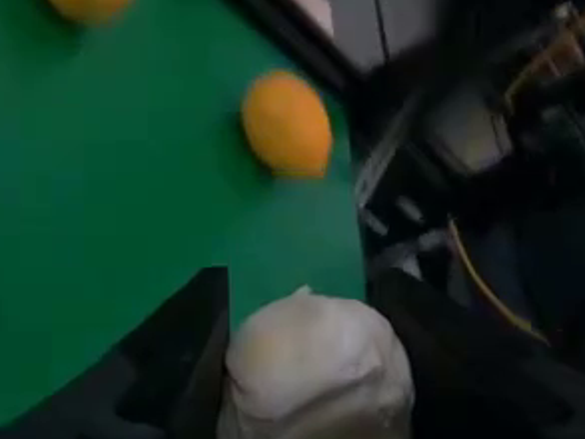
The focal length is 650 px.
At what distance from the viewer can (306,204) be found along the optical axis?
0.501m

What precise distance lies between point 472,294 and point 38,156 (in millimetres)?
1861

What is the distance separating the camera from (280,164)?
1.461ft

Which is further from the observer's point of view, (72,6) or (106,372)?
(72,6)

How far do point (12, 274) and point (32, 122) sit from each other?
84 millimetres

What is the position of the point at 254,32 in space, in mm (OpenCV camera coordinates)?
(-34, -161, 550)

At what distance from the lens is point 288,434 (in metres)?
0.086

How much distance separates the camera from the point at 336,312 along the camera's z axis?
0.092 m

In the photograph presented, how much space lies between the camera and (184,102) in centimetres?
42.6

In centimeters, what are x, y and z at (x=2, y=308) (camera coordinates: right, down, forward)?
(-12.1, 3.7, 26.4)

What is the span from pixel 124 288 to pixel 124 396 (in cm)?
26.8

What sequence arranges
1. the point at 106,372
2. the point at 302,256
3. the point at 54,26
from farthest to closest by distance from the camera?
the point at 302,256, the point at 54,26, the point at 106,372

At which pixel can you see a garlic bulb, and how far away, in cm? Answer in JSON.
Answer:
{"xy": [316, 408], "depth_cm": 8.5}

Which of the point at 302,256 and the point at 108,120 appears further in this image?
the point at 302,256

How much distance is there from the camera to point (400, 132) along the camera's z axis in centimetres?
61.5

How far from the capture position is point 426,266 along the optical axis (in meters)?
2.642

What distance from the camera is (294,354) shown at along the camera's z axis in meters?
0.088
